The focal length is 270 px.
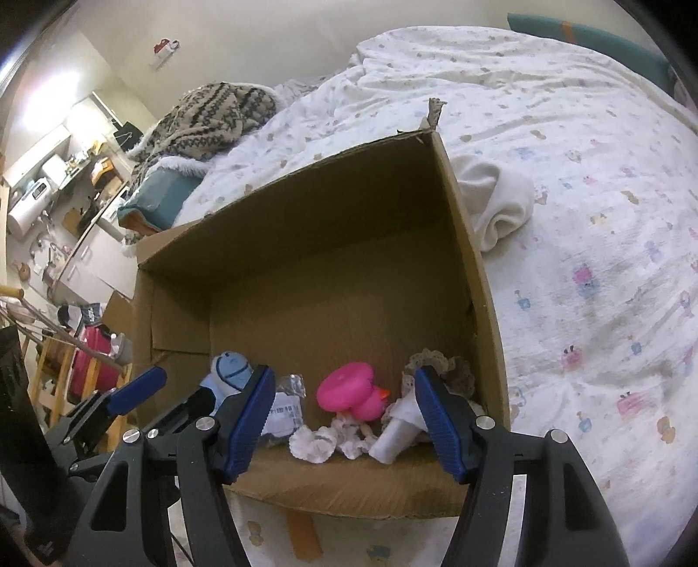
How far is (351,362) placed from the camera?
0.214 m

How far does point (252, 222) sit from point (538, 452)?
0.679 ft

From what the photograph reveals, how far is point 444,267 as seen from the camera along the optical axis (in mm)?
199

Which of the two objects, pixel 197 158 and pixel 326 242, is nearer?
pixel 326 242

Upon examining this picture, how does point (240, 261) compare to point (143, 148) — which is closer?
point (240, 261)

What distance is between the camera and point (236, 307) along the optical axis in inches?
10.91

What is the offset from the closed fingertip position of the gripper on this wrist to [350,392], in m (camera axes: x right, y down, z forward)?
(0.001, 0.023, 0.042)

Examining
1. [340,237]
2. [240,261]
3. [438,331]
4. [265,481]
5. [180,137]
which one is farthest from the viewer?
[180,137]

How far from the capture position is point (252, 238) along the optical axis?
0.203m

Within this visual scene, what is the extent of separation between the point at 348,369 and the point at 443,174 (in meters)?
0.142

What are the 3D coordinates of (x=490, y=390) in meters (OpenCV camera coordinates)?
(0.067, 0.041, 0.107)

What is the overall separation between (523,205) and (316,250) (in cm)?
18.9

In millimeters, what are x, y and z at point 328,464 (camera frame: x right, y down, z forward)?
(-13, 114, 165)

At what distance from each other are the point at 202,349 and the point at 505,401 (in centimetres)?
29.5

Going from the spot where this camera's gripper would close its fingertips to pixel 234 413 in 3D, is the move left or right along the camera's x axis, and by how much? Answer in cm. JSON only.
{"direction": "left", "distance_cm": 4.0}

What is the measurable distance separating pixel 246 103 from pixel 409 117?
65.8cm

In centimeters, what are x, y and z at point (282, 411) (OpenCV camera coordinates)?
(-5.5, 9.4, 21.5)

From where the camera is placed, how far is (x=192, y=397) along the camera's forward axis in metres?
0.128

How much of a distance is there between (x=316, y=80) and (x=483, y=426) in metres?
1.619

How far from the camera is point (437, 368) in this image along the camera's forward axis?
17.4cm

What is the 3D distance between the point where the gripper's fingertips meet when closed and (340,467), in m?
0.080

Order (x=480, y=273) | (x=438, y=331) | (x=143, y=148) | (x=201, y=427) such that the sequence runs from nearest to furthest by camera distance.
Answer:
(x=201, y=427) < (x=480, y=273) < (x=438, y=331) < (x=143, y=148)

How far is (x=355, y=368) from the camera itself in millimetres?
185

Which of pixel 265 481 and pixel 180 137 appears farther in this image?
pixel 180 137

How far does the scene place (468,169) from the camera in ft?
0.688

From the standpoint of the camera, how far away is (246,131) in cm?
71.7

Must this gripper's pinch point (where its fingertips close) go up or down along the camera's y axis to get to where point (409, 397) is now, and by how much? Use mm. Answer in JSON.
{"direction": "down", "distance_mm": 22}
